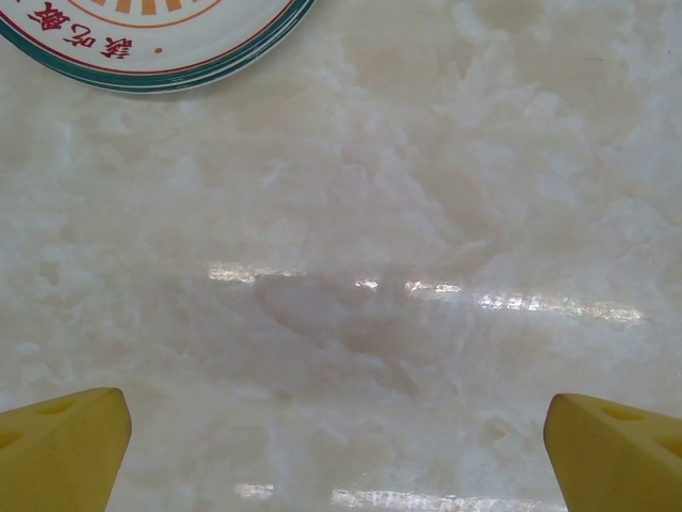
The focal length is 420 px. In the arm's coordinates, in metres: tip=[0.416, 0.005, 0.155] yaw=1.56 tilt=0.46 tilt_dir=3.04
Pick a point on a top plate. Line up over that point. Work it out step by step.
Top plate: pixel (110, 36)
Spot straight below the gripper: (326, 322)
Error right in the image ≈ -0.114 m
Error up in the image ≈ 0.151 m
Image right, in the arm's axes = (cos(yaw), sin(yaw)) = (cos(1.56), sin(1.56)) = (0.011, 1.000)
Image up, in the arm's axes = (-sin(yaw), cos(yaw)) = (-1.000, 0.011)
Move = error right × image right + error up × image up = -0.114 × (0.011, 1.000) + 0.151 × (-1.000, 0.011) = (-0.152, -0.112) m
Target = tip + move = (0.416, 0.005) + (-0.152, -0.112) = (0.264, -0.107) m
Length of the move = √((-0.152)² + (-0.112)²) = 0.189 m
Lined up already (within 0.02 m)? 0.189 ≥ 0.02, so no
